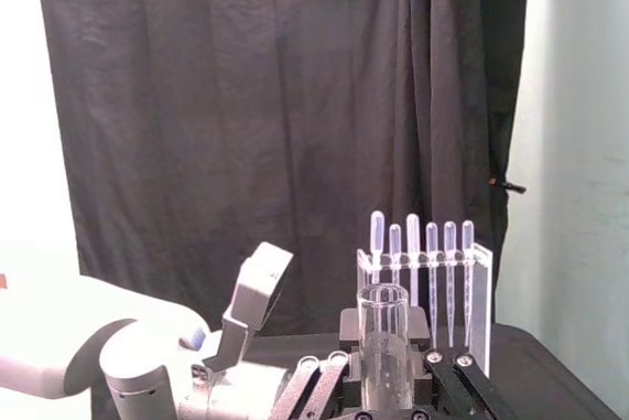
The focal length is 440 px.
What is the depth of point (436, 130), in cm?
89.4
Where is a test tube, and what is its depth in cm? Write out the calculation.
Position in the image: (382, 302)
Edges: (359, 347), (407, 346)
Size in pixels = sqrt((407 - 359)^2 + (347 - 346)^2) = 48 px
Real size: about 1.7 cm
Depth = focal length * real size / size in pixels = 440 * 1.7 / 48 = 15.6 cm
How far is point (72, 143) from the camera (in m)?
1.24
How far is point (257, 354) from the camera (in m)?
0.67
